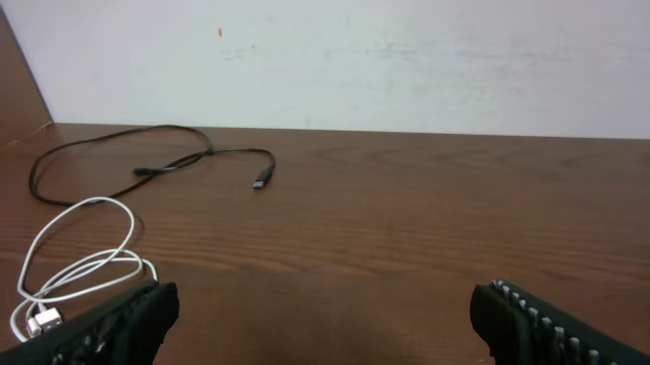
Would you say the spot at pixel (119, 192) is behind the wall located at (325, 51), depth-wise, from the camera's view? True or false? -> False
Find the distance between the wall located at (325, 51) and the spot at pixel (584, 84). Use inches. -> About 17.5 inches
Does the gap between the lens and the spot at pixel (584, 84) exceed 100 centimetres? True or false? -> False
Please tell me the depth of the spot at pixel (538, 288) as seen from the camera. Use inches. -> About 12.1 inches
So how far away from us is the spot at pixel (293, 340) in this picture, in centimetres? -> About 26.0 centimetres
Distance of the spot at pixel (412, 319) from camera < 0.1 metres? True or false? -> False
